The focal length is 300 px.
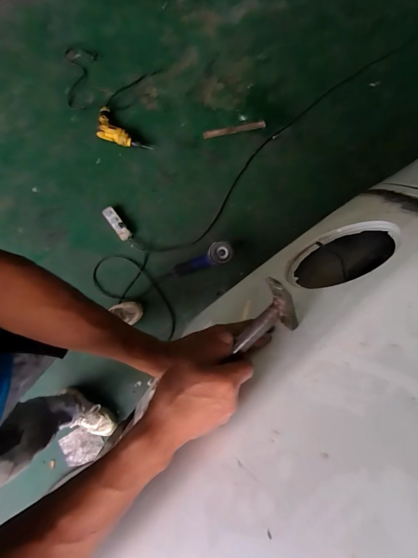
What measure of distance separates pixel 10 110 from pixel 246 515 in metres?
2.15

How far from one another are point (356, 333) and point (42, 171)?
1621 mm

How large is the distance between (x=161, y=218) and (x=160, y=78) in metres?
0.84

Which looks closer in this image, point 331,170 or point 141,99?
point 331,170

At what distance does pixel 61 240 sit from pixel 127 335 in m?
1.18

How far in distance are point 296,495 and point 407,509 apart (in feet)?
0.28

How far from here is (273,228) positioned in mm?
1417

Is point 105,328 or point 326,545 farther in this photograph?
point 105,328

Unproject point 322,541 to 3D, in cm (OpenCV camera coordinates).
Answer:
(9.3, 21.6, 24.5)

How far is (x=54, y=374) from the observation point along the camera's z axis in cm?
124.4

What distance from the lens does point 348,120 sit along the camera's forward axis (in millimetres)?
1473

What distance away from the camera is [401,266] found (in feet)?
1.29

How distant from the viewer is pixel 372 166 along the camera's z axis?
4.577 ft

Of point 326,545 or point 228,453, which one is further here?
point 228,453

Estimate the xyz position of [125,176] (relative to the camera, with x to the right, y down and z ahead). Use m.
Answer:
(-0.412, -0.505, 1.462)

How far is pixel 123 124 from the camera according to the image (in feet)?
5.33

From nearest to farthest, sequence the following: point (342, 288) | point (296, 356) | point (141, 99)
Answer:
point (296, 356), point (342, 288), point (141, 99)

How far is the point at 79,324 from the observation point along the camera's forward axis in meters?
0.39

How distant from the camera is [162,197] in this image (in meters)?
1.45

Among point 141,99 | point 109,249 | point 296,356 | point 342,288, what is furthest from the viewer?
point 141,99

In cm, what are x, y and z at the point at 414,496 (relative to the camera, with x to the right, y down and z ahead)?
(16.1, 17.0, 23.3)

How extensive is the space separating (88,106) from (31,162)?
422 mm

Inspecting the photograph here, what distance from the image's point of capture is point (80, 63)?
1.67 meters
